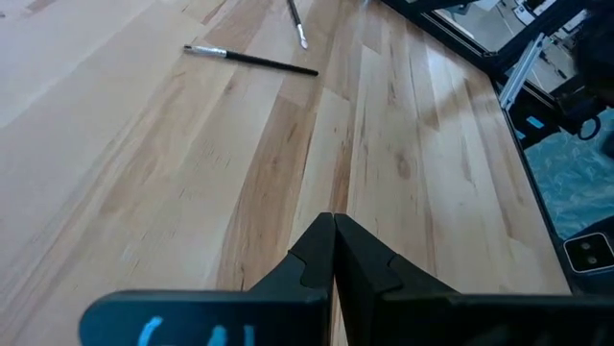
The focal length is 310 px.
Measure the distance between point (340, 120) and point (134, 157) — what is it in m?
0.197

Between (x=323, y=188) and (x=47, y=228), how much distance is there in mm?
181

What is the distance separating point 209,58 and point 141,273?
193 millimetres

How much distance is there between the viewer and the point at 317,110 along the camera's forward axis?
0.314 meters

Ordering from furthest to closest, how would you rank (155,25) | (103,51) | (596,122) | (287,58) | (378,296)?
(596,122), (287,58), (155,25), (103,51), (378,296)

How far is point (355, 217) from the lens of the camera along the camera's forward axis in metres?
0.264

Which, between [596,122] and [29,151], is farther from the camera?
[596,122]

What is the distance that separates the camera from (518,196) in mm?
432

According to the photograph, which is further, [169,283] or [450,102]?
[450,102]

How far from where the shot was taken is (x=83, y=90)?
8.02 inches

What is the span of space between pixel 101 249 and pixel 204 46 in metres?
0.198

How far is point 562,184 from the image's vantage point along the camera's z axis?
2115mm

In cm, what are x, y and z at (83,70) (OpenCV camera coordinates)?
(-15.5, -7.2, 21.1)

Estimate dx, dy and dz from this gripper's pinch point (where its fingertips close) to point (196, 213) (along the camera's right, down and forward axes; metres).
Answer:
(-0.083, 0.005, 0.089)

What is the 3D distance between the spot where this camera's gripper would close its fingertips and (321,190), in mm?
152

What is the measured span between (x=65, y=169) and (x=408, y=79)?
424 millimetres

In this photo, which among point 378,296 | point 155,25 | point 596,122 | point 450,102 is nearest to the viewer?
point 378,296

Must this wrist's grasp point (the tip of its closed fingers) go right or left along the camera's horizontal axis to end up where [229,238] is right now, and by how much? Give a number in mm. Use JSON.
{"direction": "left", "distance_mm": 62}

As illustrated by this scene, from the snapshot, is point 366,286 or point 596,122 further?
point 596,122

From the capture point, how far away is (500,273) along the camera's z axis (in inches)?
12.65

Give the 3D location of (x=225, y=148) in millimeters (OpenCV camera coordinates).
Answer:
(-63, -20, 236)

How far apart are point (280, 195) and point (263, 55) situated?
162mm

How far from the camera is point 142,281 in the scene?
0.540 feet

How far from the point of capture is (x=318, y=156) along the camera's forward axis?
0.281m

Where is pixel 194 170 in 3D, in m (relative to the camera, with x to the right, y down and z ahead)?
(-0.079, -0.003, 0.213)

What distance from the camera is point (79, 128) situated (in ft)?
0.622

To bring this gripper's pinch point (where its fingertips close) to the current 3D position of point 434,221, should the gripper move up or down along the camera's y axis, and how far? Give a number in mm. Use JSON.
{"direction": "down", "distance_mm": 27}
